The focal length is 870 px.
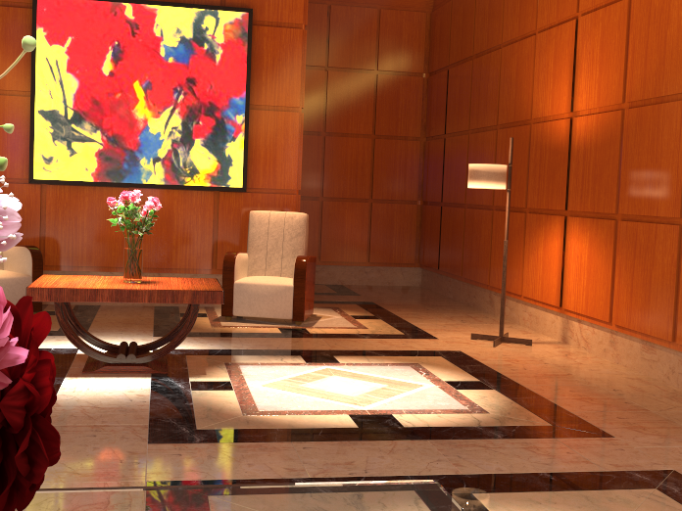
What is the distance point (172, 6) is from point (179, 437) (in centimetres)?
514

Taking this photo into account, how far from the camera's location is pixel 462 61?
383 inches

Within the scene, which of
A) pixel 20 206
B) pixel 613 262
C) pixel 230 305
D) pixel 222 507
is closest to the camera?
pixel 20 206

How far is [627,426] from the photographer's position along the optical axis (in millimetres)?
4619

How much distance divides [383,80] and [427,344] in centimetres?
486

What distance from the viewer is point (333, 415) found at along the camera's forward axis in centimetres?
456

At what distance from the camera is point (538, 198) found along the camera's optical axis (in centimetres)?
765

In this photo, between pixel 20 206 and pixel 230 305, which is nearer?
pixel 20 206

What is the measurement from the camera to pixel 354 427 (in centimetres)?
436

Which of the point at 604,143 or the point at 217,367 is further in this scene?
the point at 604,143

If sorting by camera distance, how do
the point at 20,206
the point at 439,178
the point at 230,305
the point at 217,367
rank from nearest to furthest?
the point at 20,206, the point at 217,367, the point at 230,305, the point at 439,178

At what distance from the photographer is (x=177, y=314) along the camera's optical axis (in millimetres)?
7824

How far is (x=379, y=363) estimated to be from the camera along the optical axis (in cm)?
600

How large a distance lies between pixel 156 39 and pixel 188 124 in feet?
2.74

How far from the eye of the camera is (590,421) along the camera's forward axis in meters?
4.69

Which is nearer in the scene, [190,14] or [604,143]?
[604,143]

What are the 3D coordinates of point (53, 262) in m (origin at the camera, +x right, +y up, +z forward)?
(-2.68, -0.07, 8.05)

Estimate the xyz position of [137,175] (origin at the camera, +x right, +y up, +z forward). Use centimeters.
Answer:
(-190, 75, 808)

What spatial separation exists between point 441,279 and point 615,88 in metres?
4.32

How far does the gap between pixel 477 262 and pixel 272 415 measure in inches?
194

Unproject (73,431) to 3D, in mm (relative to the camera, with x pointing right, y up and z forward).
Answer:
(-1258, -825, 4063)

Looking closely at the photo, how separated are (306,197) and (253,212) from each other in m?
2.80

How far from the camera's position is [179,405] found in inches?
182
